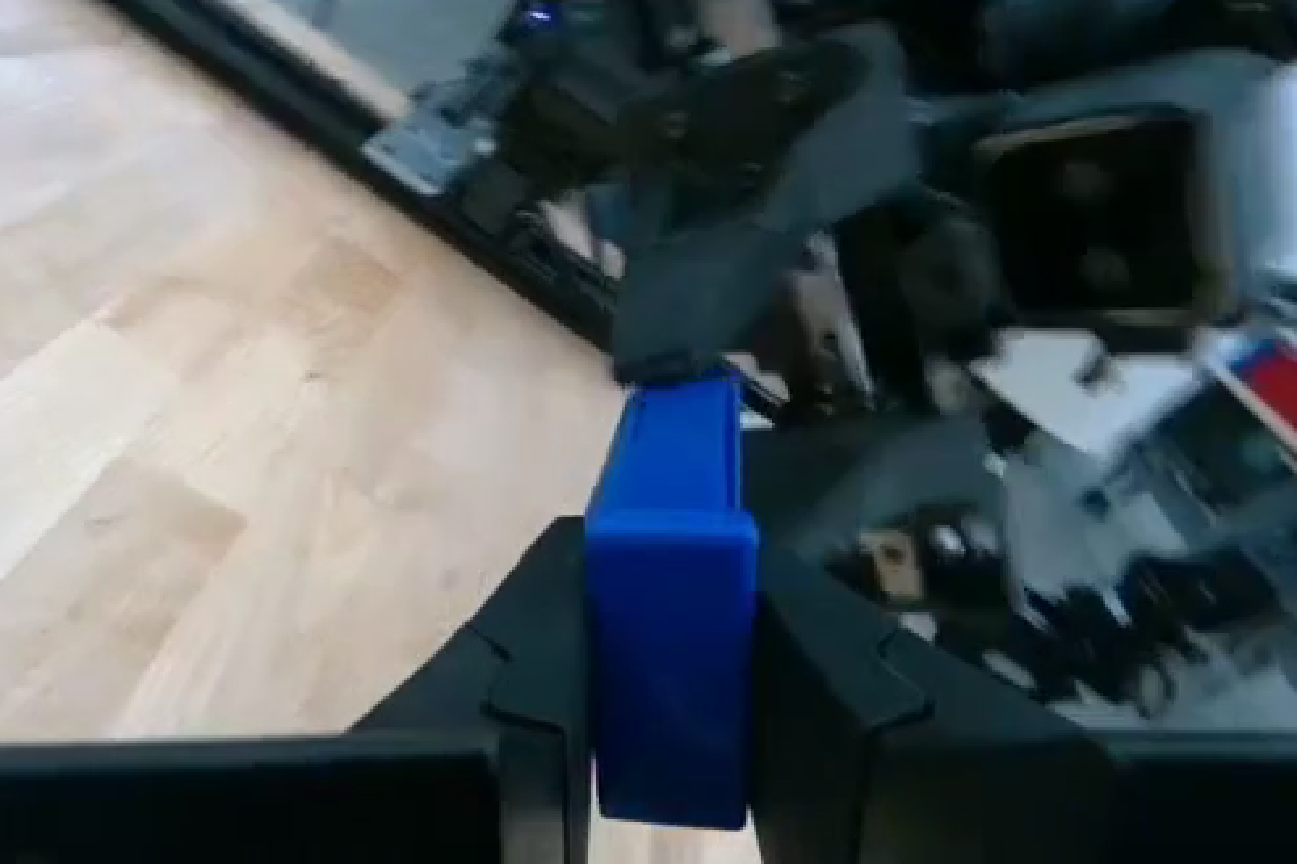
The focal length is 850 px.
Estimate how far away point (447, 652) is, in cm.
7.0
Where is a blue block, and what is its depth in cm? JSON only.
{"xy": [670, 526], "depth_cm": 8.1}
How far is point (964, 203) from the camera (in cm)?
18.7
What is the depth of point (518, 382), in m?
0.484
